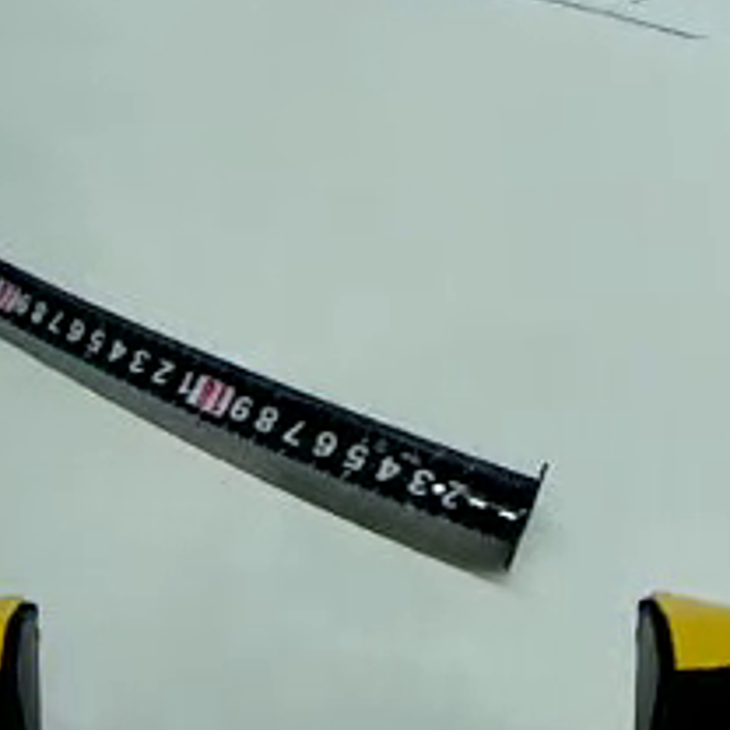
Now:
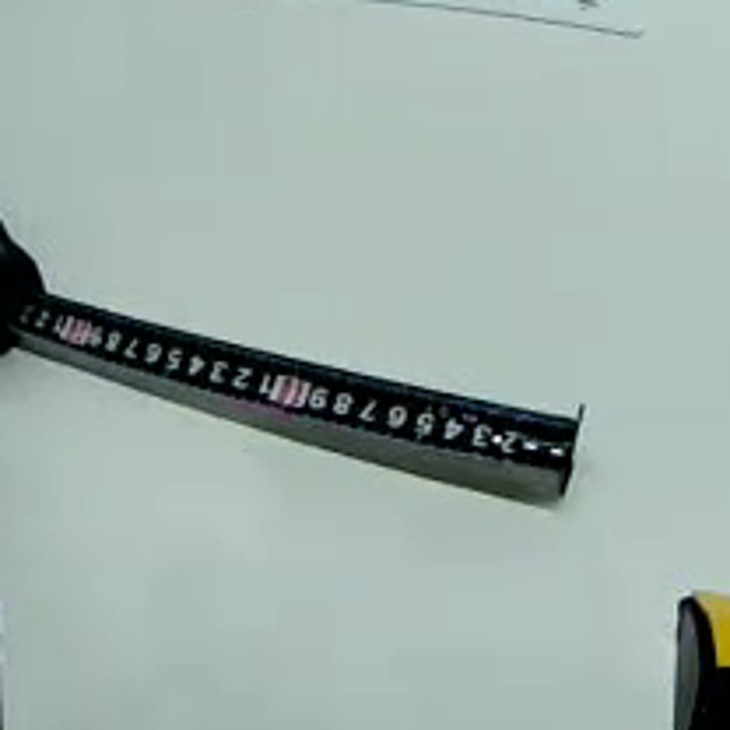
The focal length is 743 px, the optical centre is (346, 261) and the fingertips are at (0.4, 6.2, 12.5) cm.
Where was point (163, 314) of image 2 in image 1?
[102, 288]
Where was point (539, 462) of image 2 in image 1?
[482, 525]
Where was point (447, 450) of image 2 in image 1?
[375, 495]
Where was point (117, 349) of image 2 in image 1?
[41, 321]
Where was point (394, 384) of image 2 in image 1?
[328, 405]
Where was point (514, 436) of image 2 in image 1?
[458, 489]
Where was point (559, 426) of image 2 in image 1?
[514, 484]
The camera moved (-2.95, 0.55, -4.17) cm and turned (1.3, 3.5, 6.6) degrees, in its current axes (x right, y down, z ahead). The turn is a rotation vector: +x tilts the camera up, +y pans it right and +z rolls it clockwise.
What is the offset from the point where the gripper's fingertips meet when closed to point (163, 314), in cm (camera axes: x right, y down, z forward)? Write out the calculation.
In image 1: (102, 288)
Lens distortion: small
Corrected for the turn = (102, 288) rotated by (-1.3, -3.5, -6.6) degrees = (56, 337)
Disparity in x = 56 - 163 = -107 px
Pixels from centre = 56 - 346 = -290 px
Depth = (focal length × move right - pixels from centre × move ahead) / disparity = (743 × (-2.95) - (-290) × (-4.17)) / (-107) = (-2191.85 - 1209.3) / (-107) = -3401.15 / (-107) = 31.8 cm
Right of the camera ≈ -8.0 cm
Down from the camera ≈ 2.3 cm
Offset = (right, down, depth) - fingertips = (-8.0, 2.3, 31.8) - (0.4, 6.2, 12.5) = (-8.4, -3.9, 19.3) cm
Between the fingers? no
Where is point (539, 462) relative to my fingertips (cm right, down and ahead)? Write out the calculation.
In image 1: (482, 525)
Lens distortion: noticeable, but triangulation still works here
Corrected for the turn = (482, 525) rotated by (-1.3, -3.5, -6.6) degrees = (467, 526)
Disparity in x = 467 - 539 = -72 px
Pixels from centre = 467 - 346 = 121 px
Depth = (focal length × move right - pixels from centre × move ahead) / disparity = (743 × (-2.95) - 121 × (-4.17)) / (-72) = (-2191.85 - (-504.57)) / (-72) = -1687.28 / (-72) = 23.4 cm
Right of the camera ≈ 6.3 cm
Down from the camera ≈ 6.6 cm
Offset = (right, down, depth) - fingertips = (6.3, 6.6, 23.4) - (0.4, 6.2, 12.5) = (5.9, 0.4, 10.9) cm
Between the fingers? no
